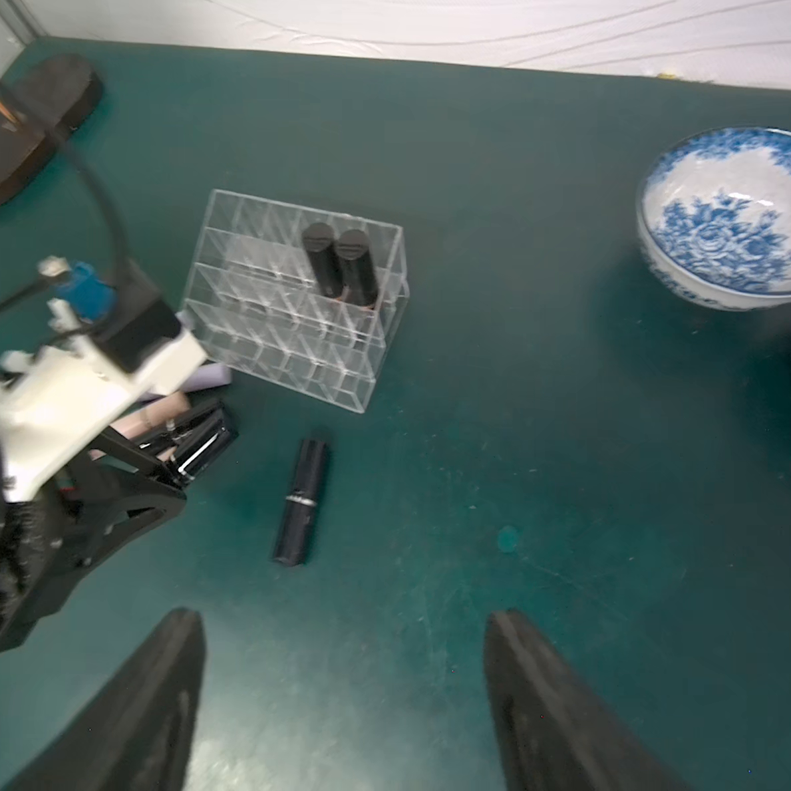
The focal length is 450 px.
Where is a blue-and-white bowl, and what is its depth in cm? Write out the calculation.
Location: (756, 215)
Edge pixels: (747, 127), (772, 307)
Apparent size = √((772 - 747)² + (307 - 127)²) = 182 px
Real size ≈ 11.3 cm
Depth = focal length · real size / apparent size = 450 · 11.3 / 182 = 27.9 cm
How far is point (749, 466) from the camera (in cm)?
26.2
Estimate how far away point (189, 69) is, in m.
0.531
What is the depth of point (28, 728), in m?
0.286
